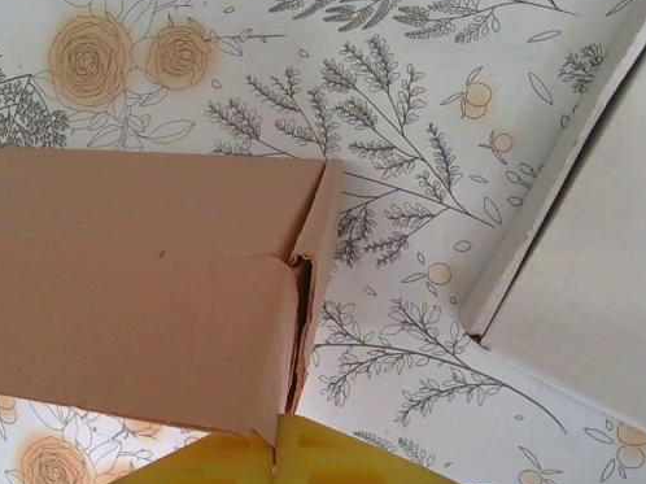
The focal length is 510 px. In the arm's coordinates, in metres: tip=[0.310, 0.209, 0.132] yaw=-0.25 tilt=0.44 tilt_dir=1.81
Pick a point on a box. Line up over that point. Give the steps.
Box: pixel (69, 277)
Where the gripper would land: (331, 320)
Offset right in the picture ~ -0.039 m
Offset up in the picture ~ 0.030 m
Picture right, in the arm's axes = (cos(yaw), sin(yaw)) = (cos(-0.25), sin(-0.25)) = (0.969, -0.247)
Picture up, in the arm's axes = (-sin(yaw), cos(yaw)) = (0.247, 0.969)
Move = offset right * picture right + offset up * picture up = -0.039 * (0.969, -0.247) + 0.030 * (0.247, 0.969) = (-0.030, 0.039) m
Target = tip + move = (0.310, 0.209) + (-0.030, 0.039) = (0.280, 0.248) m
Distance to move = sqrt((-0.030)**2 + 0.039**2) = 0.049 m
Lined up already (within 0.02 m)? 0.049 >= 0.02, so no
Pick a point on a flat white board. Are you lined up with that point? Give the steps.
Flat white board: pixel (614, 264)
Where the gripper would land: (331, 320)
Offset right in the picture ~ 0.093 m
Offset up in the picture ~ 0.025 m
Picture right, in the arm's axes = (cos(yaw), sin(yaw)) = (cos(-0.25), sin(-0.25)) = (0.969, -0.247)
Picture up, in the arm's axes = (-sin(yaw), cos(yaw)) = (0.247, 0.969)
Move = offset right * picture right + offset up * picture up = 0.093 * (0.969, -0.247) + 0.025 * (0.247, 0.969) = (0.096, 0.001) m
Target = tip + move = (0.310, 0.209) + (0.096, 0.001) = (0.406, 0.210) m
Distance to move = sqrt(0.096**2 + 0.001**2) = 0.096 m
Lined up (within 0.02 m)? 0.096 >= 0.02, so no
